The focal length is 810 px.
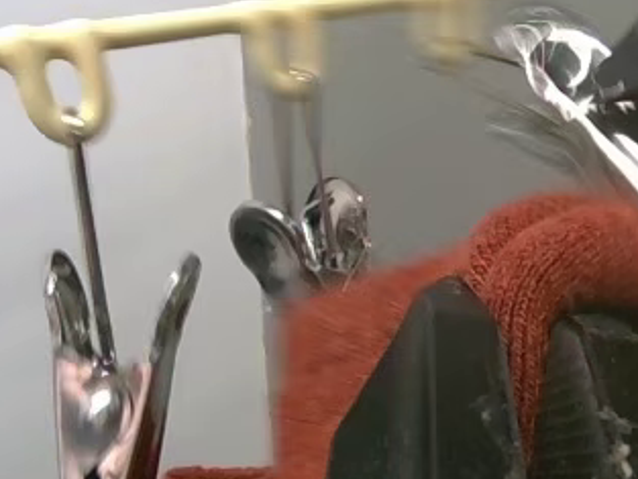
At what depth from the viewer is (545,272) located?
83 millimetres

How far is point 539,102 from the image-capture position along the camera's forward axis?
120mm

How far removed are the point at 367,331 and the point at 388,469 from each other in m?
0.041

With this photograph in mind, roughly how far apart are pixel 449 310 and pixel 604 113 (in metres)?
0.045

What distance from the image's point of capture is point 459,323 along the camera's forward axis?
78 mm

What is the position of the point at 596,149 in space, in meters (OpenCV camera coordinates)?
(0.038, -0.012, 0.106)

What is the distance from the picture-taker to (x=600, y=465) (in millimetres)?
65

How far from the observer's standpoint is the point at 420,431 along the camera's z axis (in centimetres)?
6.6

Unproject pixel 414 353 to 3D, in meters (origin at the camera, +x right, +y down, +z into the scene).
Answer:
(0.009, 0.011, 0.074)

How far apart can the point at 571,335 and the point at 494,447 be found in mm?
19

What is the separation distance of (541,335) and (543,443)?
0.45 inches

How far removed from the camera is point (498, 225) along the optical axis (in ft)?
0.319

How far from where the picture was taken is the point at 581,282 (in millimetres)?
83

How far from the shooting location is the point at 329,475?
0.225ft

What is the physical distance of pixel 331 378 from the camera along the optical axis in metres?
0.104

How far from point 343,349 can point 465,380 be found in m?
0.036

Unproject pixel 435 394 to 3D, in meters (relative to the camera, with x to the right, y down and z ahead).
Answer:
(0.010, 0.014, 0.069)
